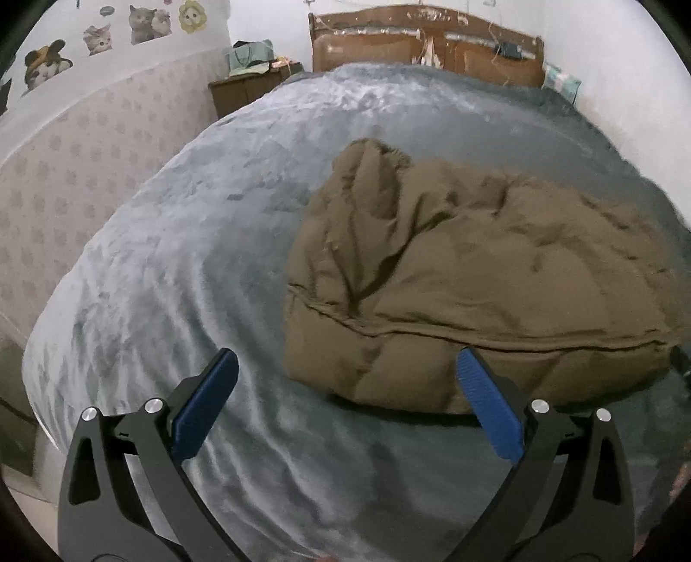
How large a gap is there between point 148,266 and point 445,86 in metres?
1.499

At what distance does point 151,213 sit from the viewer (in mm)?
413

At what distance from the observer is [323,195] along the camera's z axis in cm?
26.6

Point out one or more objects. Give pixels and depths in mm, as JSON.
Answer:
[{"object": "brown puffy quilted jacket", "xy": [467, 277], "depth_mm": 192}, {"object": "wooden nightstand", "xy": [246, 89], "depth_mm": 1487}, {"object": "grey bed blanket", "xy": [182, 268], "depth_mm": 317}]

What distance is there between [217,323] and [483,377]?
26.5 cm

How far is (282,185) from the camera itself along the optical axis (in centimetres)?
43.5

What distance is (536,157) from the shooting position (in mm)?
550

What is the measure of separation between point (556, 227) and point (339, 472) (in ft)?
0.974

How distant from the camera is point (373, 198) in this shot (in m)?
0.249

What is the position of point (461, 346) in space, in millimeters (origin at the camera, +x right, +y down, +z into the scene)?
(76, 46, 160)

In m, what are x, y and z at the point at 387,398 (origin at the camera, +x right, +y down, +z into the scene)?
(0.029, 0.084, 0.169)

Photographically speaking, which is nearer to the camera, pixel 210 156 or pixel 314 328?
pixel 314 328

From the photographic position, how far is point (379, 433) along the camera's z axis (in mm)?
185

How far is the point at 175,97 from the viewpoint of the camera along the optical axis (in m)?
1.181

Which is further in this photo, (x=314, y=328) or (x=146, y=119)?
(x=146, y=119)

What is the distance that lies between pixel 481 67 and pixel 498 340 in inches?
81.69

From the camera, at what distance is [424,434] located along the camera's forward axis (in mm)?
180

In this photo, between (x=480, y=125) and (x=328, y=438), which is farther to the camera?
(x=480, y=125)
